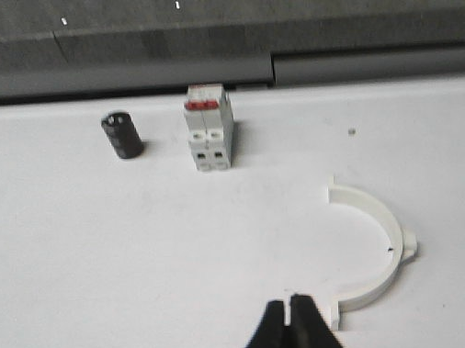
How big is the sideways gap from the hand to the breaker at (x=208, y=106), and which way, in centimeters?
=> left: 7.9 centimeters
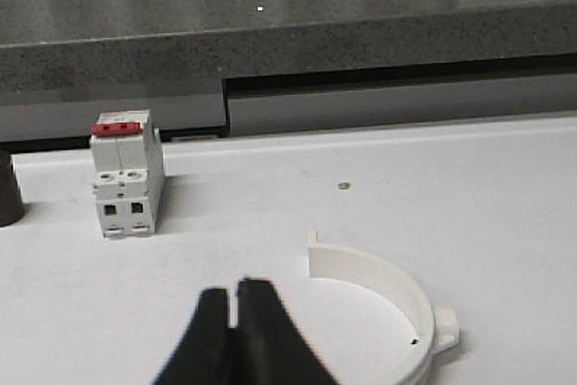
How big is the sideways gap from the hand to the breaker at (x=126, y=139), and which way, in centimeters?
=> left: 7.3 centimeters
